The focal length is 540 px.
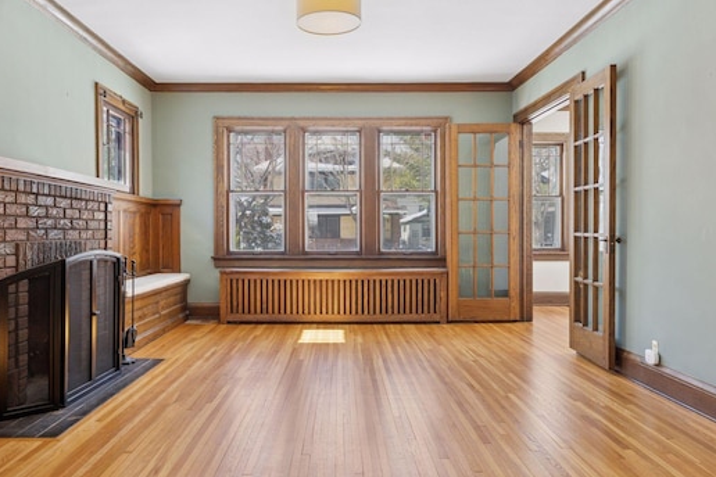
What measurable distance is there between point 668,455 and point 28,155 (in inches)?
175

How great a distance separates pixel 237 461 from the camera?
2.47 meters

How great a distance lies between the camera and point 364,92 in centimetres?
663

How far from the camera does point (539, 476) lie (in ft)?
7.72

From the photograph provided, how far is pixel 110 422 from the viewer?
298 centimetres

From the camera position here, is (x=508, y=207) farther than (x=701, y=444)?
Yes

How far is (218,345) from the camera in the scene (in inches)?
199

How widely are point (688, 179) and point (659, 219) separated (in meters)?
0.38

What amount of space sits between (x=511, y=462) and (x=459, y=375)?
1.55m

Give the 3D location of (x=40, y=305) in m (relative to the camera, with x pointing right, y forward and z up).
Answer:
(-1.89, 3.12, -0.40)

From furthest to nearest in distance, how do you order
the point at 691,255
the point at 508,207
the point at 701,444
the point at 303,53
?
1. the point at 508,207
2. the point at 303,53
3. the point at 691,255
4. the point at 701,444

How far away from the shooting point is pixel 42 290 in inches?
123

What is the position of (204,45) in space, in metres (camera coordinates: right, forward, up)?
(-1.49, 5.15, 1.87)

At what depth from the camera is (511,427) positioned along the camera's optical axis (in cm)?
295

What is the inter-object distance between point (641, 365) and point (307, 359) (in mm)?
2510

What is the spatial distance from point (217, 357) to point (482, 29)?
375 centimetres

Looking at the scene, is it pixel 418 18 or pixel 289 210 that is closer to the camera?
pixel 418 18

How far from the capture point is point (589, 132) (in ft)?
14.8

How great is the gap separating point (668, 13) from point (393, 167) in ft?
11.8

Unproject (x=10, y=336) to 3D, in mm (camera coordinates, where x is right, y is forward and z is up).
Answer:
(-2011, 3025, -566)

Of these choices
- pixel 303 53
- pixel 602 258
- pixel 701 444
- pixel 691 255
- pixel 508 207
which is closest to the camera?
pixel 701 444

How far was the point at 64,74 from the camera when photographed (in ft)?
14.6

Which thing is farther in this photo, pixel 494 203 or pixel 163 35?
pixel 494 203
